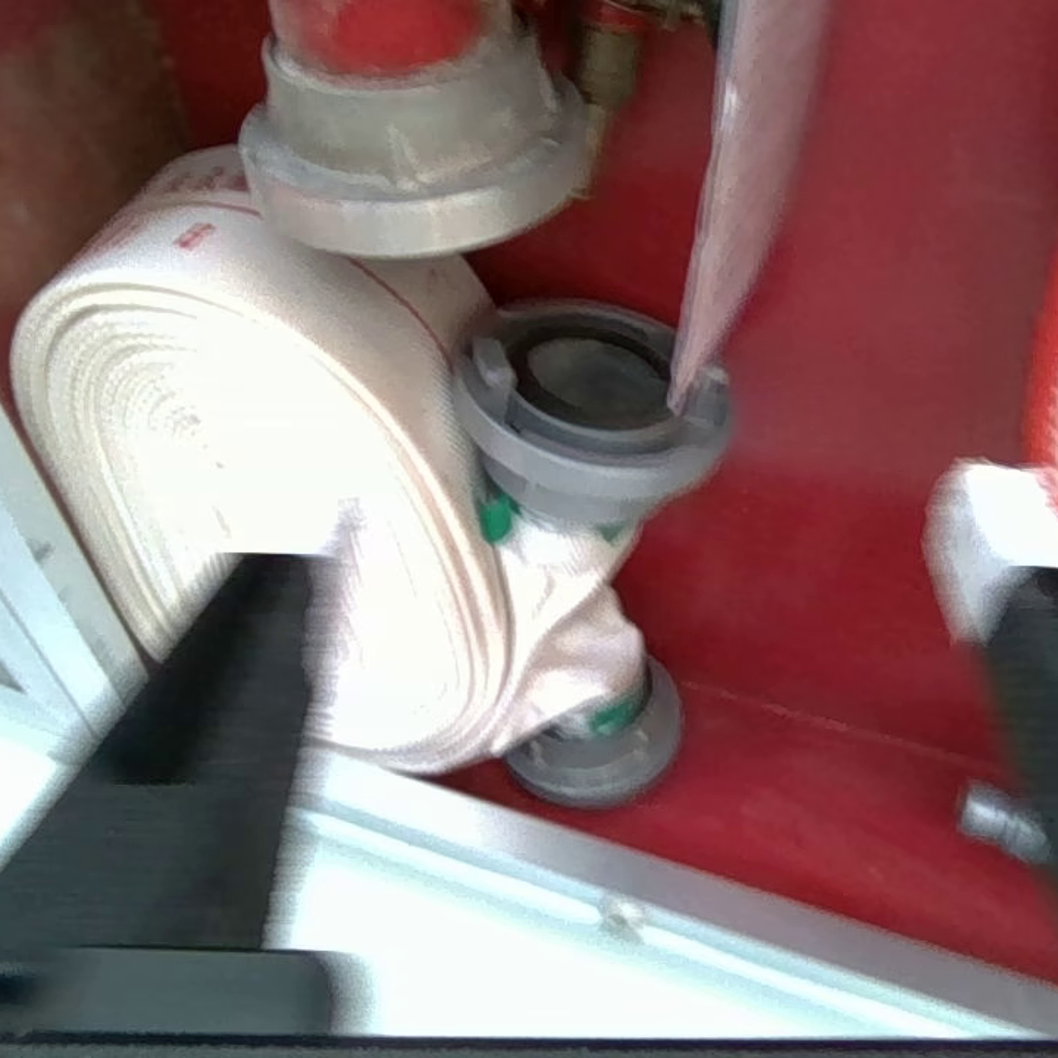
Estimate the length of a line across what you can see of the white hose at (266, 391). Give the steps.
True size ≈ 28.3 cm
Edges: (148, 188), (480, 757)
Apparent size = √((480 − 148)² + (757 − 188)²) = 659 px
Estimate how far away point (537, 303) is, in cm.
38.2
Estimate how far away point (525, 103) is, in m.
0.27
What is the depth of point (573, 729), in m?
0.50
